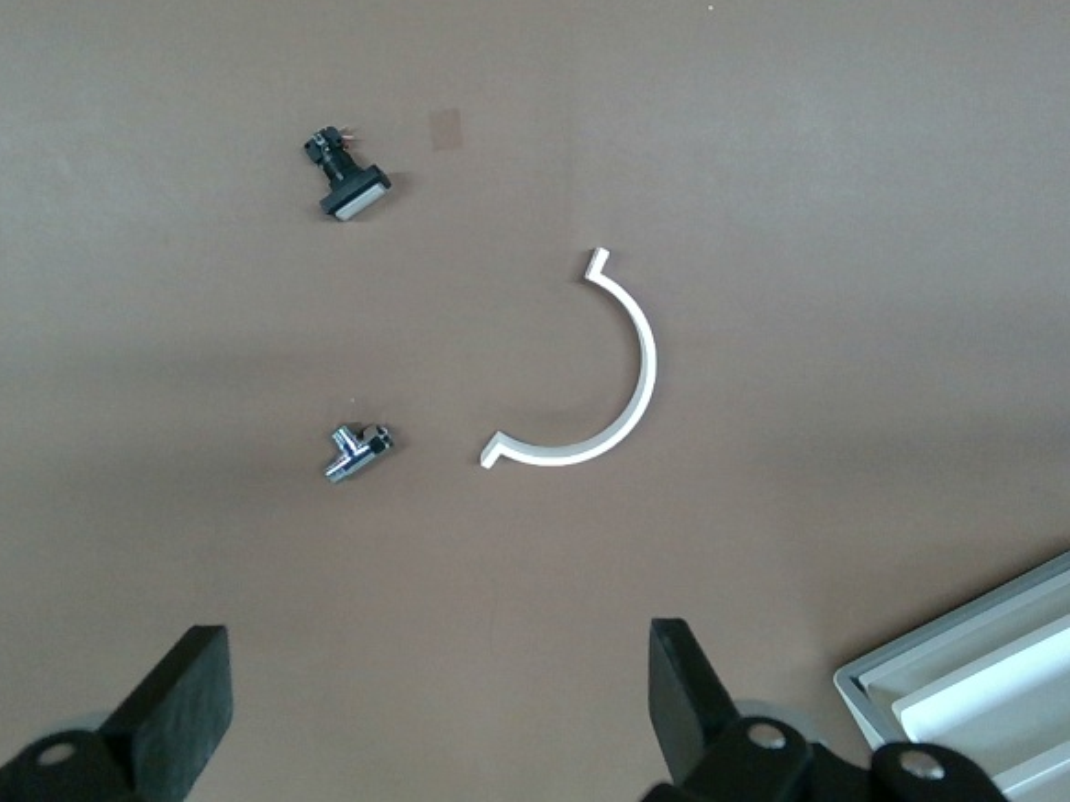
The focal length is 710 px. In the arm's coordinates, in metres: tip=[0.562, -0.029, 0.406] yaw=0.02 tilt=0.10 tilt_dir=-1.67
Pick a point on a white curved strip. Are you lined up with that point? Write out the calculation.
White curved strip: at (501, 445)
Going straight down, the gripper lands at: (482, 348)
Gap right in the image: about 0.015 m
Gap up in the image: about -0.076 m
Image right, in the arm's axes = (cos(yaw), sin(yaw)) = (cos(0.02), sin(0.02)) = (1.000, 0.020)
Image up, in the arm's axes = (-sin(yaw), cos(yaw)) = (-0.020, 1.000)
Move = gap right * image right + gap up * image up = 0.015 * (1.000, 0.020) + (-0.076) * (-0.020, 1.000) = (0.017, -0.076) m
New position = tip + move = (0.562, -0.029) + (0.017, -0.076) = (0.579, -0.105) m
Distance to move = sqrt(0.017^2 + (-0.076)^2) = 0.078 m
Lined up (within 0.02 m)? 0.078 >= 0.02, so no
